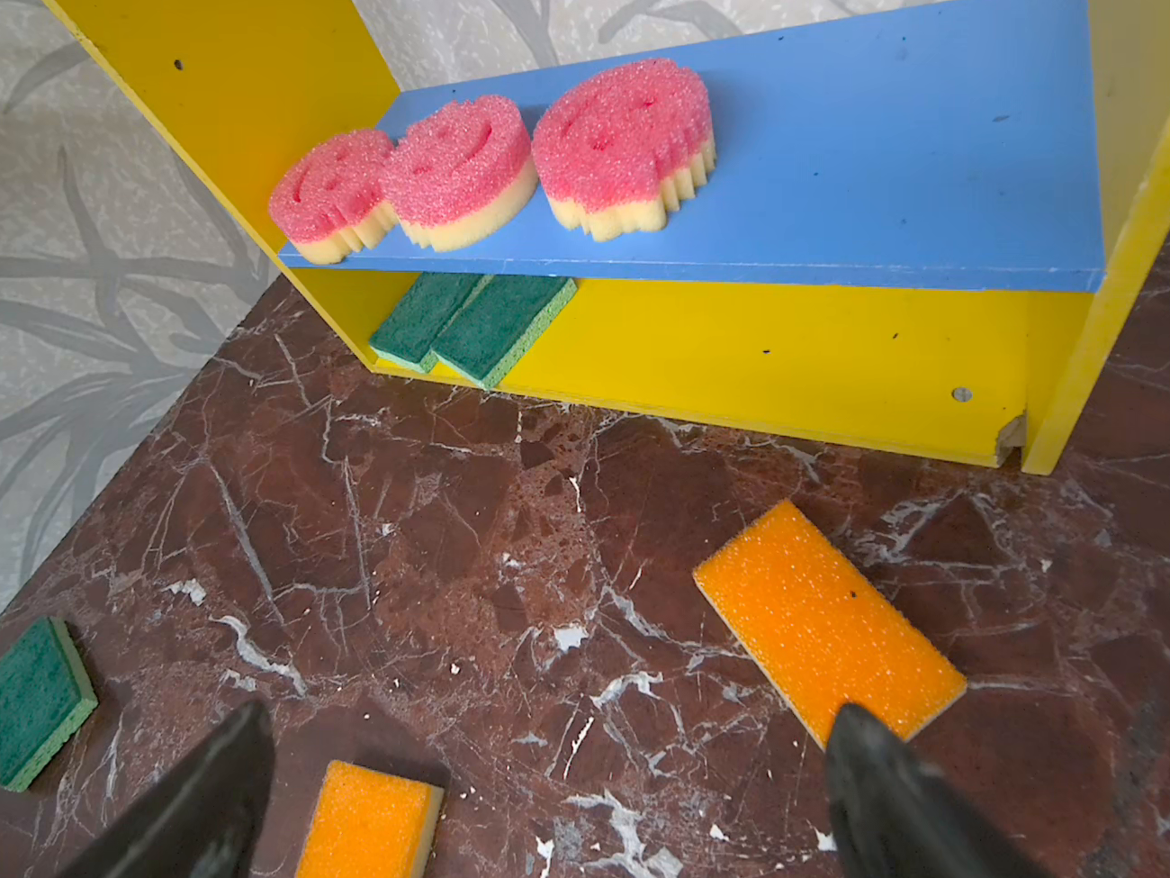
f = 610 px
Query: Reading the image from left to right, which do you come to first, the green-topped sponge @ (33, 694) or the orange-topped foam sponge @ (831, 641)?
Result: The green-topped sponge.
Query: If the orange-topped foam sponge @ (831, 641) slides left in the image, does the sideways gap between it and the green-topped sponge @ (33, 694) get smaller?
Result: Yes.
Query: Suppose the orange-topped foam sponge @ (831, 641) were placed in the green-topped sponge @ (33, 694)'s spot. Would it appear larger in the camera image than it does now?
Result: No.
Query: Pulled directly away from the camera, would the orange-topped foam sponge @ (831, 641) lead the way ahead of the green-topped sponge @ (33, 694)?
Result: No.
